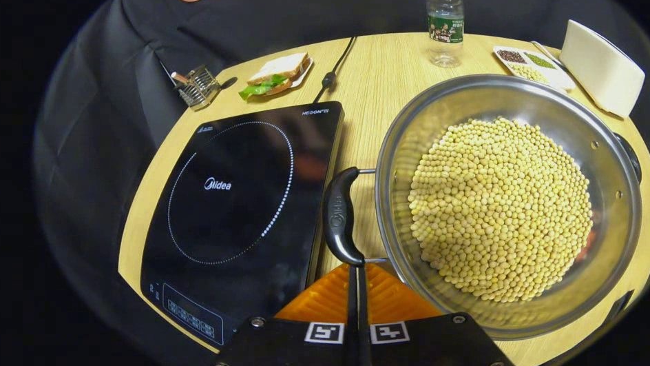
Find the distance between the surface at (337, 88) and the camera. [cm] 34.3
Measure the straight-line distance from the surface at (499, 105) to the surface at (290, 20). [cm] 57.3
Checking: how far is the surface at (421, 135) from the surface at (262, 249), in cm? 18.8
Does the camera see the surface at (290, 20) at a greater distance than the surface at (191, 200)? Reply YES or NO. YES
